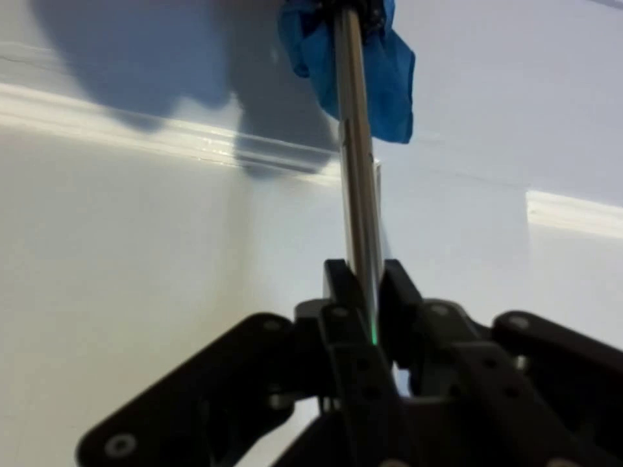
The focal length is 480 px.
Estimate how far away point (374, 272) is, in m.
0.159
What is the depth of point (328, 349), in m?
0.105
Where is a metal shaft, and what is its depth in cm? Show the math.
Location: (365, 260)
Endpoints: (342, 175), (374, 173)
Size in the image = √((374 - 342)² + (175 - 173)²) = 32 px
Actual size ≈ 1.1 cm
Depth = focal length × actual size / size in the image = 480 × 1.1 / 32 = 16.5 cm
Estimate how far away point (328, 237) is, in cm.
27.0
